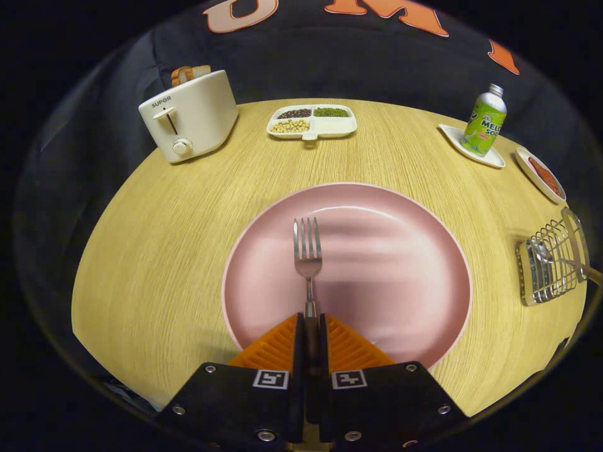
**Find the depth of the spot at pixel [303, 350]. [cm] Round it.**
~9 cm.

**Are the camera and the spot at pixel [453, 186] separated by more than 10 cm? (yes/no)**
Yes.

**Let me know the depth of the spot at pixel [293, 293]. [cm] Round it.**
~17 cm.

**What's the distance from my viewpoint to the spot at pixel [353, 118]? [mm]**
~326 mm.

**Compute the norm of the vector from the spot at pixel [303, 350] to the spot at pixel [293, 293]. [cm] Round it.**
~8 cm.

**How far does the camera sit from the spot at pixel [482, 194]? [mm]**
~216 mm.

